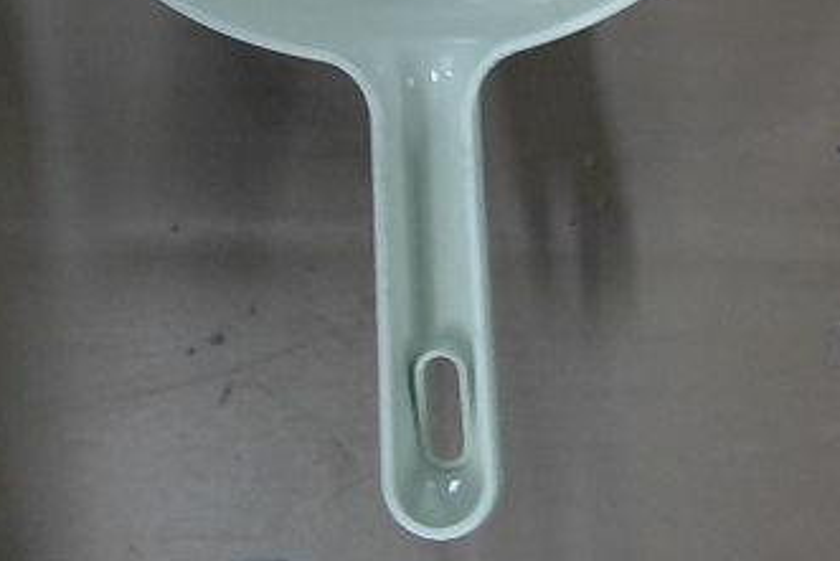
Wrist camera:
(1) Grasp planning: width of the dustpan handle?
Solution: 30 mm.
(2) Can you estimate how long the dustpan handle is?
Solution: 129 mm.
